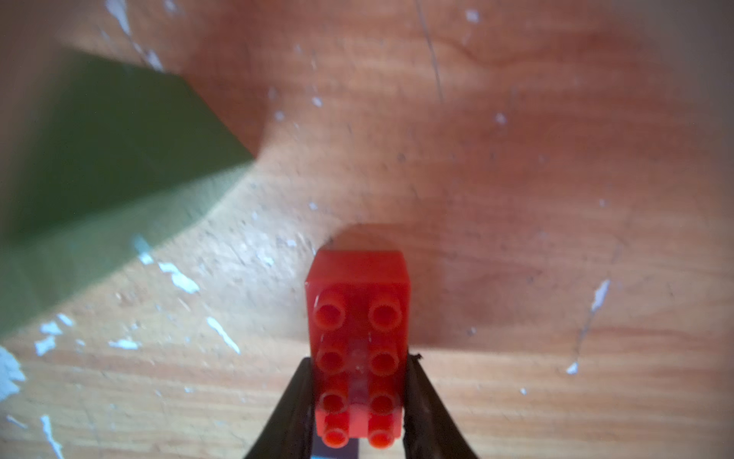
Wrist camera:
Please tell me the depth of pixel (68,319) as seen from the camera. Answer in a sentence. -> It's 0.107 meters away.
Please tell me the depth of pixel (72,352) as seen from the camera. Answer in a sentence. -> It's 0.113 meters away.
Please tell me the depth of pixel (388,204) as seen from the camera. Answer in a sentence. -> It's 0.088 meters away.
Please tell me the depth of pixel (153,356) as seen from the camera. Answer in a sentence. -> It's 0.112 meters away.
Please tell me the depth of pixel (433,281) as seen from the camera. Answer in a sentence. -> It's 0.097 meters away.
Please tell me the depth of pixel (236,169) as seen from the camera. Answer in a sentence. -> It's 0.077 meters away.
